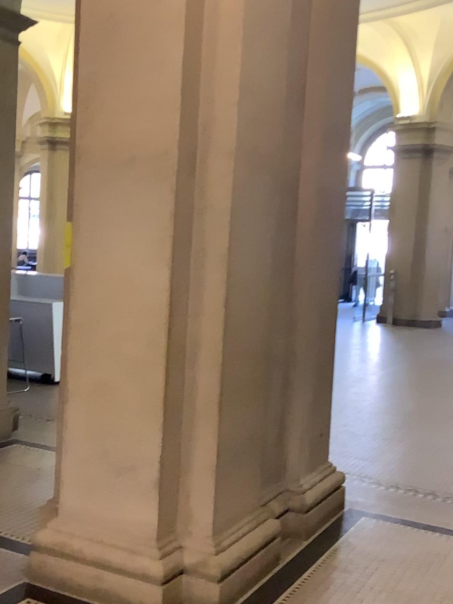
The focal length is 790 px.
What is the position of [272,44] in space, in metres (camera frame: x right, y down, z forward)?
(0.21, -1.16, 3.58)

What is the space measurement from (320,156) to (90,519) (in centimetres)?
228

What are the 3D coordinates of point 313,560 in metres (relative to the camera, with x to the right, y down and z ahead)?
(0.44, 1.32, 4.08)

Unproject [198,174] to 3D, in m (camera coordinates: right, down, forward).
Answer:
(-0.12, -0.56, 3.44)

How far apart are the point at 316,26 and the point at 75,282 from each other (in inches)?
76.7

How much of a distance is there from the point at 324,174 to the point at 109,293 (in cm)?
159

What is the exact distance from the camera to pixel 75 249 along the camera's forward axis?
3526mm

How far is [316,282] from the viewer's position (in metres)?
4.48

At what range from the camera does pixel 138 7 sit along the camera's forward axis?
10.9 feet

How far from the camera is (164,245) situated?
3.34m

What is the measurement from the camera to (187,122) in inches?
134

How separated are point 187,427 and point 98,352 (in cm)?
52

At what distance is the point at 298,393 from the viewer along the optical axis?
440 centimetres

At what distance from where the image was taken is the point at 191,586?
3.40m

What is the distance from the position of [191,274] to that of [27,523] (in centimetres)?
177

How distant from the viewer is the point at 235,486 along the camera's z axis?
3.76 meters

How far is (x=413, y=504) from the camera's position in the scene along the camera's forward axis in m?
4.97

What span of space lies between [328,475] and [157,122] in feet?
8.03
